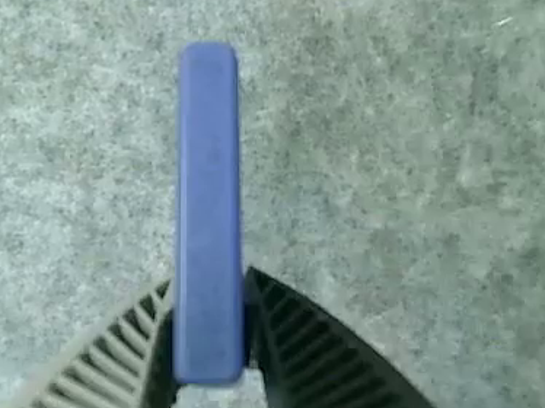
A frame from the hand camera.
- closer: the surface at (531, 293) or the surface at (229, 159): the surface at (229, 159)
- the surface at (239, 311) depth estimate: 4.1 in
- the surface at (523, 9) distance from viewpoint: 5.5 in
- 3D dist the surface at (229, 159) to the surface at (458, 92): 2.4 in
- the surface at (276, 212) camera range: 5.7 in
